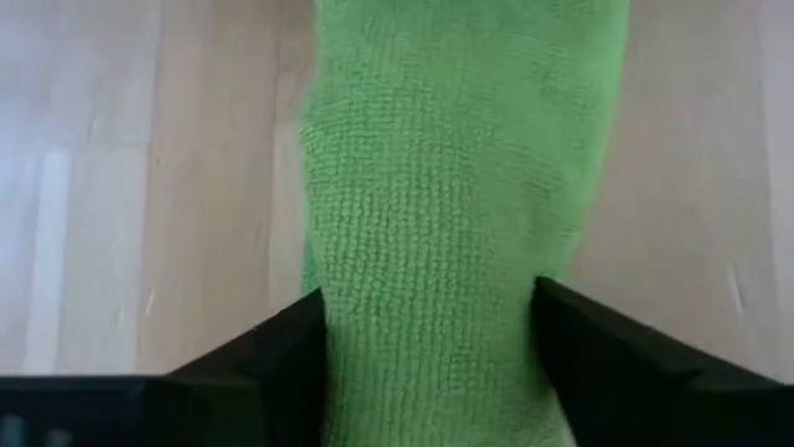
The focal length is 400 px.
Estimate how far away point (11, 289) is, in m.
0.15
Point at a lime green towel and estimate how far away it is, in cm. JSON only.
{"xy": [459, 113], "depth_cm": 9.6}
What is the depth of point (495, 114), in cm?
9.9
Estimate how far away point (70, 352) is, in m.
0.14
